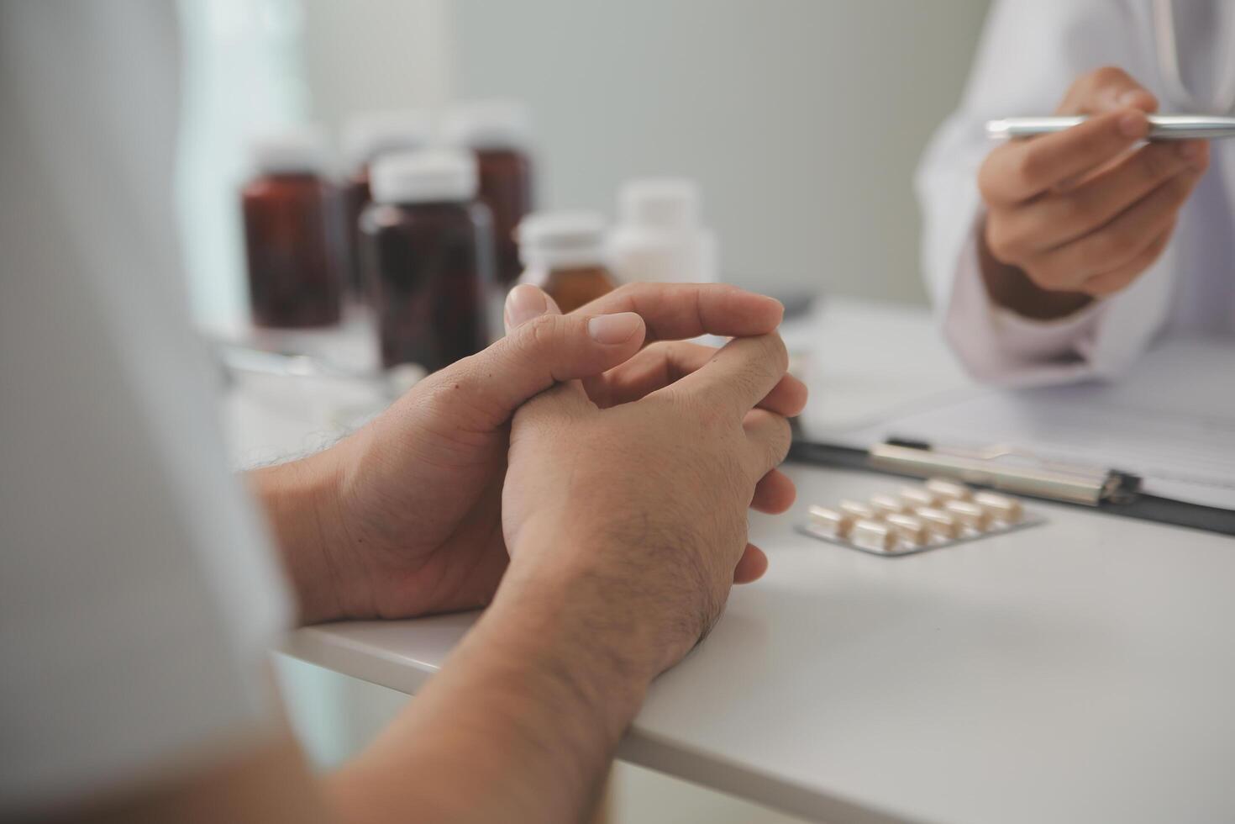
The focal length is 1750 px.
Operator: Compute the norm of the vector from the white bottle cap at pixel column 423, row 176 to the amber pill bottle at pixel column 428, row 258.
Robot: roughly 1.5 in
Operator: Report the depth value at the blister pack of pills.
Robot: roughly 23.6 in
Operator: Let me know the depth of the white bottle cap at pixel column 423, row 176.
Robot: roughly 31.4 in
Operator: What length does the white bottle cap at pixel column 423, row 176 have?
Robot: roughly 1.9 in
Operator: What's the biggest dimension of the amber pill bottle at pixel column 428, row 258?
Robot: roughly 4.0 in
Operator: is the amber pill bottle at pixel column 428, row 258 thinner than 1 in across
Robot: no
